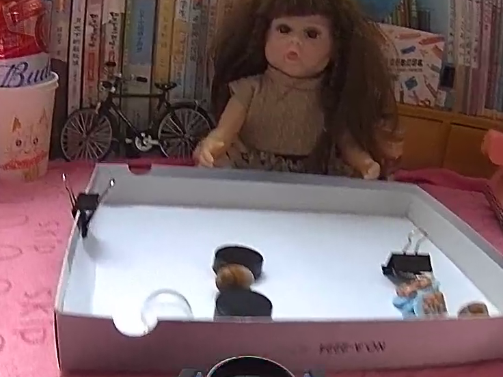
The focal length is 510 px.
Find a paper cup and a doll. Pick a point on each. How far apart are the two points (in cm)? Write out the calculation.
Paper cup: at (18, 113), depth: about 42.1 cm
Doll: at (303, 85), depth: about 48.0 cm
Difference in the image plane: about 26.7 cm
Depth difference = 48.0 - 42.1 = 5.9 cm
Straight-line distance = sqrt(difference in the image plane^2 + depth difference^2) = sqrt(26.7^2 + 5.9^2) = 27.3 cm
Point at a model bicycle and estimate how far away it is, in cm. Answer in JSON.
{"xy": [98, 129], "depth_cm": 52.0}
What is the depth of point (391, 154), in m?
0.562
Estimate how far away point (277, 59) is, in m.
0.463
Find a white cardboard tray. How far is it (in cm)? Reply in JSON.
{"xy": [322, 233], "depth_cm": 42.6}
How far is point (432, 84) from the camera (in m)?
0.607
